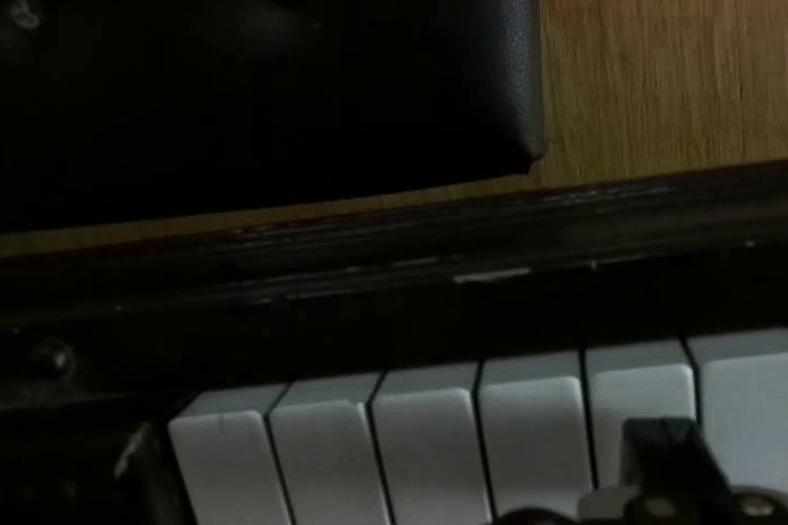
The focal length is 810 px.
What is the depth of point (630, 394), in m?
0.17
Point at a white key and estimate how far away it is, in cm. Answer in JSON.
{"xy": [638, 392], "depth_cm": 16.9}
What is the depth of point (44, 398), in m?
0.19
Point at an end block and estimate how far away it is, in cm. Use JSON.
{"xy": [36, 515], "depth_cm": 17.3}
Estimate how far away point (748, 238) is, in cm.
17.5
